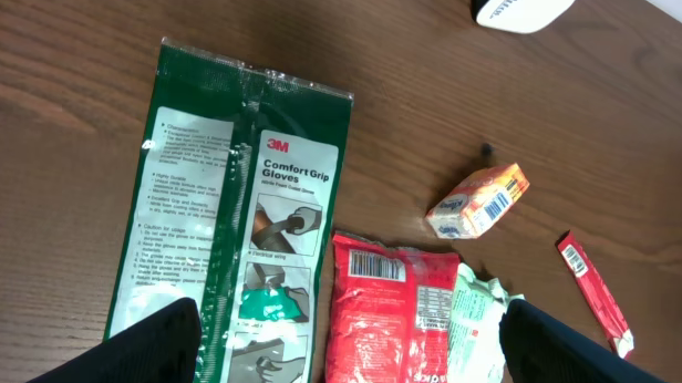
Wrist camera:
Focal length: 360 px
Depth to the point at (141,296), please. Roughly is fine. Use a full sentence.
The point at (141,296) lies at roughly 23 centimeters from the camera.
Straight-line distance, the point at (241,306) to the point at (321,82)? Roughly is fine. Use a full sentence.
The distance of the point at (241,306) from the point at (321,82) is about 18 centimeters.
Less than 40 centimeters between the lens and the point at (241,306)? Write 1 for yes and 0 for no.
1
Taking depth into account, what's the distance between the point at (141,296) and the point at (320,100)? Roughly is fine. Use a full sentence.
The distance from the point at (141,296) to the point at (320,100) is 18 centimeters.
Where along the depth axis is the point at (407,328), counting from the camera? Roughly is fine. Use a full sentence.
The camera is separated from the point at (407,328) by 26 centimeters.
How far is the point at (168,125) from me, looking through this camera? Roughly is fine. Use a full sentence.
The camera sees the point at (168,125) at a depth of 24 centimeters.
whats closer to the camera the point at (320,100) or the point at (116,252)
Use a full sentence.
Comparing the point at (320,100) with the point at (116,252), the nearer to the camera is the point at (116,252).
